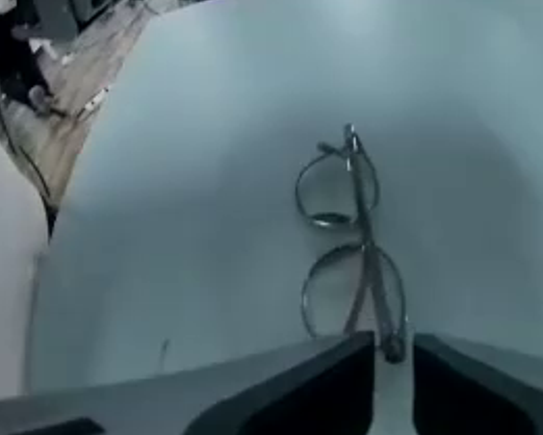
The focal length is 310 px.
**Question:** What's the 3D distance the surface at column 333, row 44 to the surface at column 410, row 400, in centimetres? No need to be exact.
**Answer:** Best guess: 32 cm.

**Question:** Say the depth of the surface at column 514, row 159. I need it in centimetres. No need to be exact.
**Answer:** 17 cm.

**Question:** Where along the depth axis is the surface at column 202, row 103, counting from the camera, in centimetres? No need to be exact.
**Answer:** 30 cm from the camera.

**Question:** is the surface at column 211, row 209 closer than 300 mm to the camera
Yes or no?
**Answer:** yes

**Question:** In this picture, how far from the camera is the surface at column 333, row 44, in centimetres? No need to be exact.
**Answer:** I'd estimate 30 cm.

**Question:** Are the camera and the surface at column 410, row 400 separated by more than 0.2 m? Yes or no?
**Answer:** no

